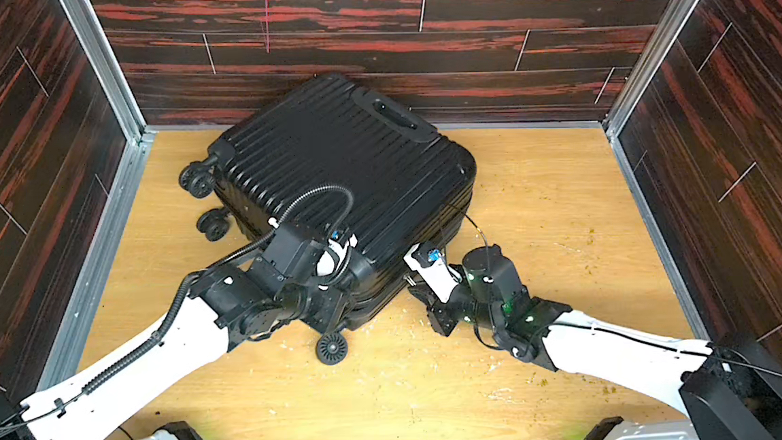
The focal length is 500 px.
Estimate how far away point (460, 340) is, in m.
0.899
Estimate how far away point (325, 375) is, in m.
0.857
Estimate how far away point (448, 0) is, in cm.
96.3
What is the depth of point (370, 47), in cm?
105.8
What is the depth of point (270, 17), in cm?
100.7
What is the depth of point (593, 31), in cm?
105.2
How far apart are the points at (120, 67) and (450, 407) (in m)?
0.976
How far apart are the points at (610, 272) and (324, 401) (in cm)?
60.2
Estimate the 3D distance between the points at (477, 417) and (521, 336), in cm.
25.9
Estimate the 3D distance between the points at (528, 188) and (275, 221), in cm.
70.7
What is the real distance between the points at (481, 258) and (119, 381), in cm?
46.8
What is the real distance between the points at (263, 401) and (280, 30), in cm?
70.8
